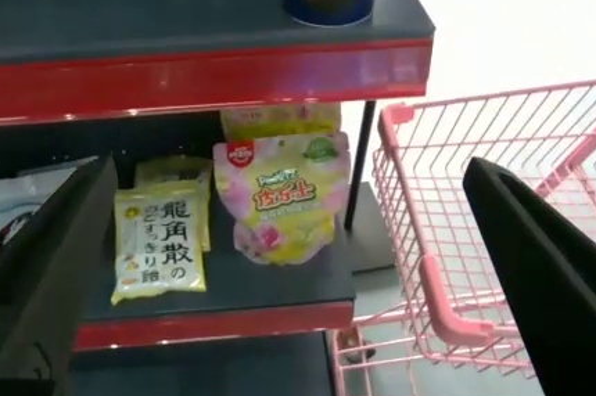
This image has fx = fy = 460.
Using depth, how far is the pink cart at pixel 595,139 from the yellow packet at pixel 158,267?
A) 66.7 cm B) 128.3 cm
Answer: A
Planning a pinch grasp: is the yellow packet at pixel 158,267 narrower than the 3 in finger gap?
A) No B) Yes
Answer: A
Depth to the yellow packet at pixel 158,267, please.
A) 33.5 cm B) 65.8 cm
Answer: B
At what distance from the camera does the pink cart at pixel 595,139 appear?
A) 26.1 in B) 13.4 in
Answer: A
